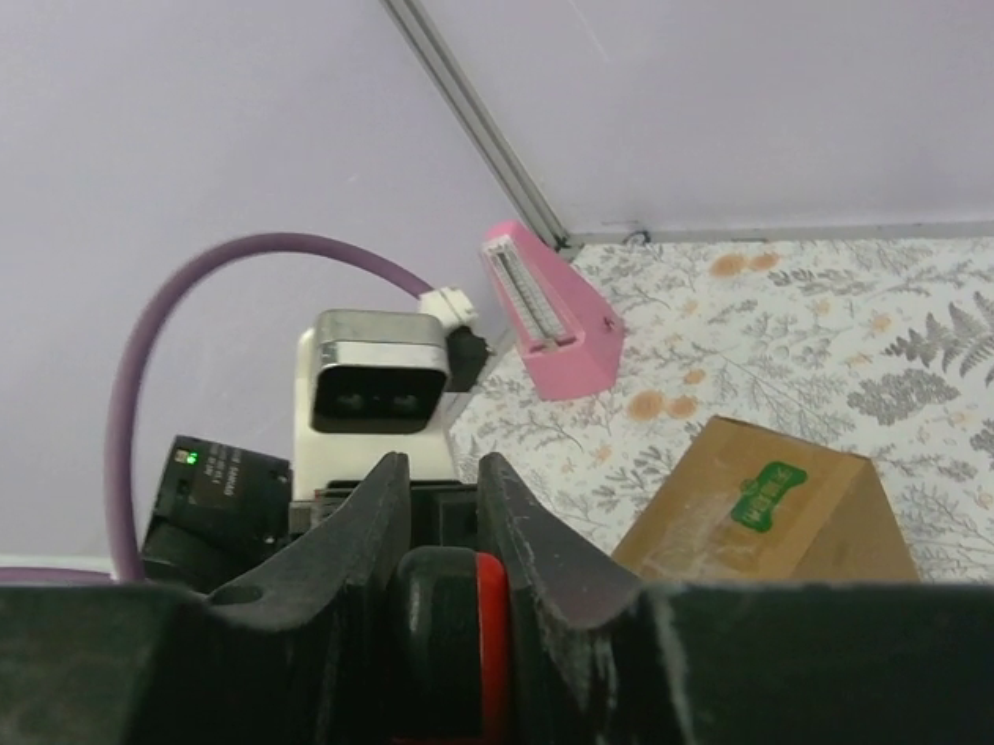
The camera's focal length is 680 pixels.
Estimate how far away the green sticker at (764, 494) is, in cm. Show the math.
Actual size ≈ 4.1 cm
Edges: (743, 525), (787, 463)
Size in the image = √((787 − 743)² + (525 − 463)²) = 76 px
Distance = focal length × actual size / size in the image = 680 × 4.1 / 76 = 36.7 cm
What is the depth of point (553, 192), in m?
0.971
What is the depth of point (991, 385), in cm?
50.7
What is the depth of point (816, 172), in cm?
68.4
